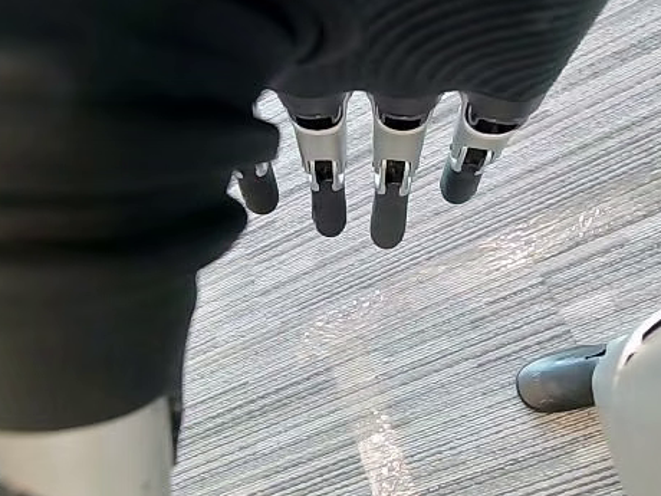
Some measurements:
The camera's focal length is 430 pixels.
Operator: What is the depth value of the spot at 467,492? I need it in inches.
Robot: 20.3 inches
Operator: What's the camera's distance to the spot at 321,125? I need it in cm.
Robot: 11.8 centimeters
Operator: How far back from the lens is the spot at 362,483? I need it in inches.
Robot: 22.1 inches
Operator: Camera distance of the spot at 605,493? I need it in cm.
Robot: 46.8 centimeters
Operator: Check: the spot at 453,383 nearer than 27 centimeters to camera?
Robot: No
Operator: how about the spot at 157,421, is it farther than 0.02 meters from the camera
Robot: Yes
